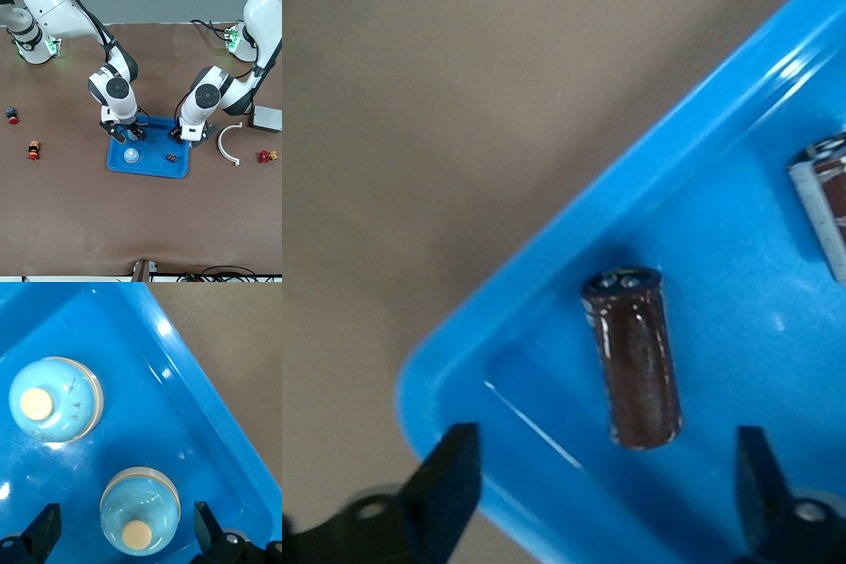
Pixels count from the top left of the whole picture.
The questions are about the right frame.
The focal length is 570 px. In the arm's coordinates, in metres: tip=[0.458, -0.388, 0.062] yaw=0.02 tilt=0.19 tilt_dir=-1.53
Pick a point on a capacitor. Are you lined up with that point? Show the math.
Capacitor: pixel (632, 357)
Going straight down, the gripper lands at: (612, 394)
Error right in the image ~ 0.007 m
Error up in the image ~ 0.015 m
Image right, in the arm's axes = (cos(yaw), sin(yaw)) = (cos(0.02), sin(0.02)) = (1.000, 0.020)
Image up, in the arm's axes = (-sin(yaw), cos(yaw)) = (-0.020, 1.000)
Move = error right * image right + error up * image up = 0.007 * (1.000, 0.020) + 0.015 * (-0.020, 1.000) = (0.007, 0.015) m
Goal = tip + move = (0.458, -0.388) + (0.007, 0.015) = (0.465, -0.373) m
Distance to move = sqrt(0.007**2 + 0.015**2) = 0.017 m
Lined up (within 0.02 m)? 0.017 < 0.02, so yes
